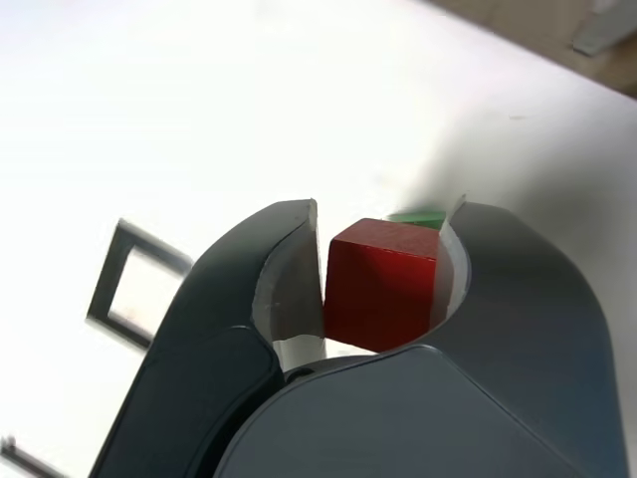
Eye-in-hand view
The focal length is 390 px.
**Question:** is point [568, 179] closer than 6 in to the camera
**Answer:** nope

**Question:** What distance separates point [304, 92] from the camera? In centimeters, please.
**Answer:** about 26.7 cm

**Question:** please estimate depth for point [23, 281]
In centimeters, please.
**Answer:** about 34.1 cm

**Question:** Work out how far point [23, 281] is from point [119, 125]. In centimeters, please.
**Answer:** about 17.1 cm

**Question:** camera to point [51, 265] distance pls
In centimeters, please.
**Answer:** about 33.3 cm

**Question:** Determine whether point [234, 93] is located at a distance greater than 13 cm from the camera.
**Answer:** yep

